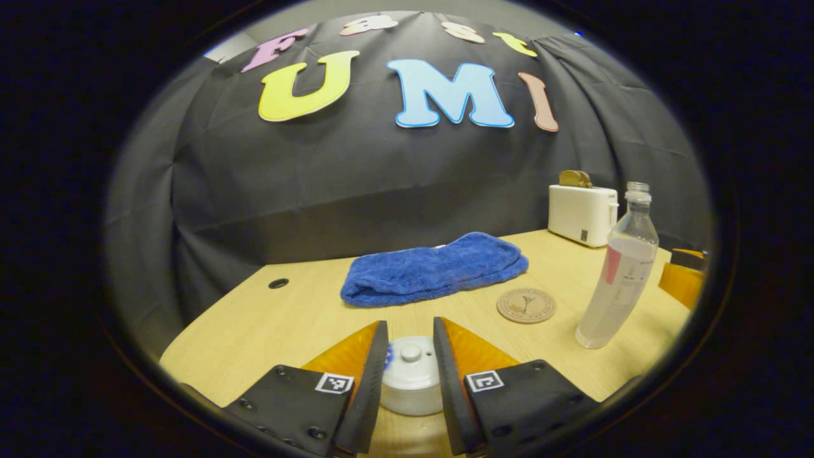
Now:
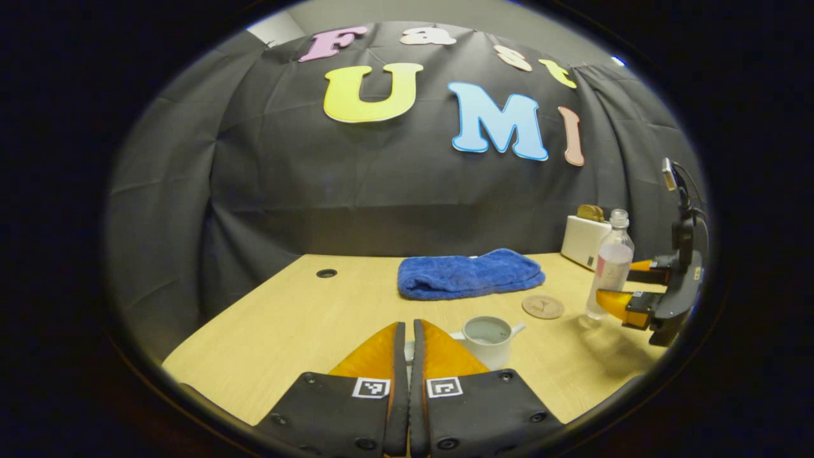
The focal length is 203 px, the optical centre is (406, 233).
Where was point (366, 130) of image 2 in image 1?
[302, 125]
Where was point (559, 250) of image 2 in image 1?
[546, 226]
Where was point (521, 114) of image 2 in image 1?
[475, 82]
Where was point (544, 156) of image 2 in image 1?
[510, 123]
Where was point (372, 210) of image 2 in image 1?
[318, 208]
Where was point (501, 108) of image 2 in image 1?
[450, 78]
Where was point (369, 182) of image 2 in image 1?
[310, 178]
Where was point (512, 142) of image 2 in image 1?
[468, 111]
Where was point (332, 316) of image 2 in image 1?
[270, 332]
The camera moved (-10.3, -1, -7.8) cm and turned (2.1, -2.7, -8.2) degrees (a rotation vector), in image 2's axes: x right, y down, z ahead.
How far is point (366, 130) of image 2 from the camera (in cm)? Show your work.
Match in image 1: (302, 125)
Lens distortion: too large to triangulate
Depth ≈ 55.8 cm
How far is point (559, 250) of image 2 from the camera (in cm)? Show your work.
Match in image 1: (546, 226)
Lens distortion: too large to triangulate
Depth ≈ 64.9 cm
